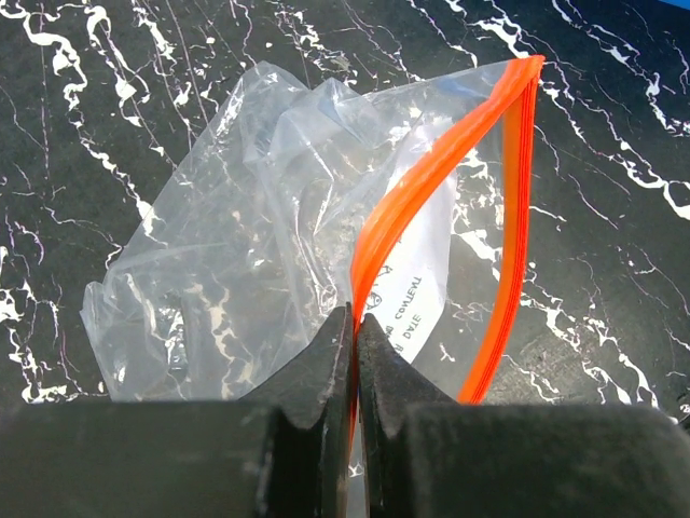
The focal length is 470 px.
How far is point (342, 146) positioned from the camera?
1.171 feet

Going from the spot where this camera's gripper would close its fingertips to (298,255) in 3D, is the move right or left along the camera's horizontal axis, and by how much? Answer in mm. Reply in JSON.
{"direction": "left", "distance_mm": 37}

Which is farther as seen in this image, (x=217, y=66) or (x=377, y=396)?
(x=217, y=66)

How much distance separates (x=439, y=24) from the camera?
379mm

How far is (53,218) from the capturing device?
0.358 meters

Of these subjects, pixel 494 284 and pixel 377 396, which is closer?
pixel 377 396

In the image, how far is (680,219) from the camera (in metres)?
0.336

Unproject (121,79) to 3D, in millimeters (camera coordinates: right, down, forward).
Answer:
(-180, -145, 381)

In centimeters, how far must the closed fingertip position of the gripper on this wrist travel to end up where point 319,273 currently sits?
18.4

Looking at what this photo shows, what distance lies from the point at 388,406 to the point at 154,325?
0.298 metres

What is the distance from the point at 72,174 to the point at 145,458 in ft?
1.297

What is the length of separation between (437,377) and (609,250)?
0.518 ft

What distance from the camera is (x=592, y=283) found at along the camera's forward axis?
1.082 ft

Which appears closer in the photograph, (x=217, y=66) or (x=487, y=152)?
(x=487, y=152)

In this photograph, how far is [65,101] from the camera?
14.92 inches

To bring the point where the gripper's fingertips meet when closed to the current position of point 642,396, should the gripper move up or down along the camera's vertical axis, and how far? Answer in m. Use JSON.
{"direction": "down", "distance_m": 0.075}

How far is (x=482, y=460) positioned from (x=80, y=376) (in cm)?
36.6

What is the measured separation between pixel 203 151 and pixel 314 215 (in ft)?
0.336

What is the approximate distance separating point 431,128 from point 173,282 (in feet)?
0.742

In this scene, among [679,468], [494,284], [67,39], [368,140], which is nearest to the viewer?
[679,468]

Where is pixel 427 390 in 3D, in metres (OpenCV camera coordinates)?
(0.015, 0.024, 0.085)

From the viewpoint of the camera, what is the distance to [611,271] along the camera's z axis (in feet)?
1.086

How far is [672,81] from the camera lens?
0.360 meters

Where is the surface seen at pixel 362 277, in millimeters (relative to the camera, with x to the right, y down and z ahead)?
(5, 5, 133)

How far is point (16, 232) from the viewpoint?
0.357 meters

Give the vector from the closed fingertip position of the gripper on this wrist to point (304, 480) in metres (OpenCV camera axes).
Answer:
(-0.008, 0.005, -0.097)

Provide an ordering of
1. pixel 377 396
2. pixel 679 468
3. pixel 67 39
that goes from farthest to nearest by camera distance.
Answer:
pixel 67 39 > pixel 377 396 > pixel 679 468
